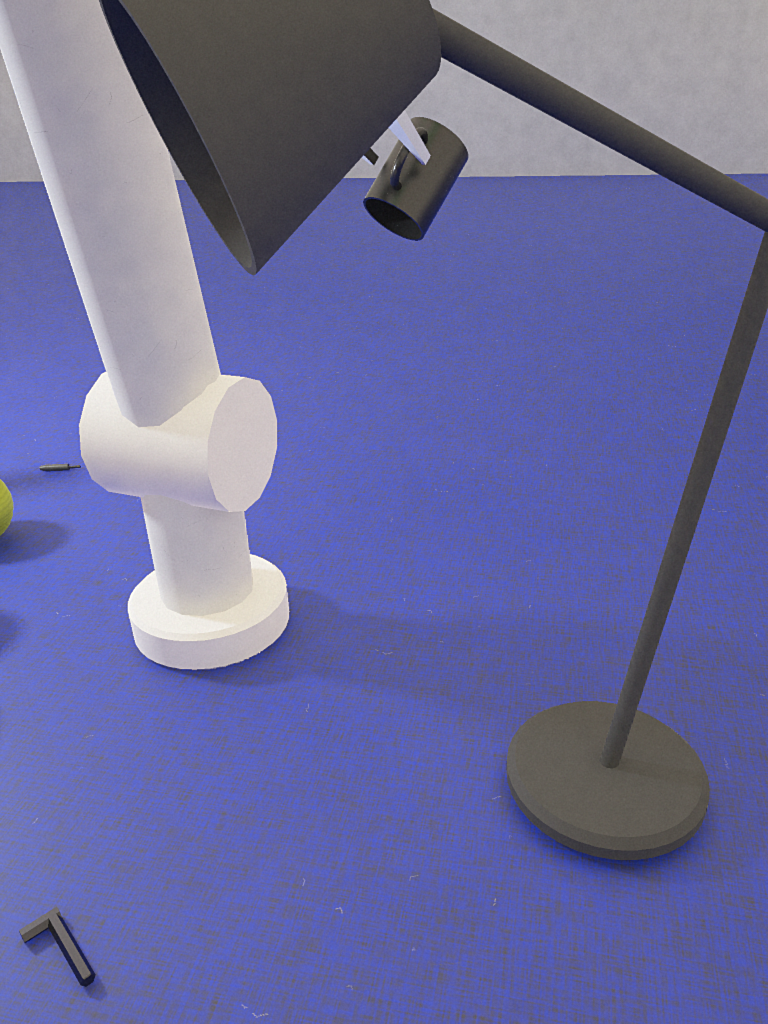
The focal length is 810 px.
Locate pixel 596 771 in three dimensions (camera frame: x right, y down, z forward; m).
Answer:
(0.132, 0.161, 0.501)

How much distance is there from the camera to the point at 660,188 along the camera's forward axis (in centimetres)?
299.8

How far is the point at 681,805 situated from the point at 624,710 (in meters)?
0.06

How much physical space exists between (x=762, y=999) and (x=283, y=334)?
124.7 centimetres

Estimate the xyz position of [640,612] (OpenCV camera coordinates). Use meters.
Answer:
(0.214, 0.084, 0.675)

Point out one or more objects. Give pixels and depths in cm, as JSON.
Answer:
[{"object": "hex key", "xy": [63, 942], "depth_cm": 42.4}]

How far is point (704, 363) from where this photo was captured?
1231mm

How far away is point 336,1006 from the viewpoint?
1.304 ft

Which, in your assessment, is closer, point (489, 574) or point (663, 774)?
point (663, 774)

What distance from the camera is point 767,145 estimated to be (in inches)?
127.74

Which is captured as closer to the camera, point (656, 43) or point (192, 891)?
point (192, 891)

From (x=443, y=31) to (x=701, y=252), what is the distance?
1894 mm

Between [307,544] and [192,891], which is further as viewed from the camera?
[307,544]

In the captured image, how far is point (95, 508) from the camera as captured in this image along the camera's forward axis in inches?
34.47

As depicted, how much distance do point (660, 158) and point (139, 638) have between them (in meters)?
0.50

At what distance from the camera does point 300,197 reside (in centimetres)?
26.0

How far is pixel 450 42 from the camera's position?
0.28 metres

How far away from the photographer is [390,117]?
27.3 cm
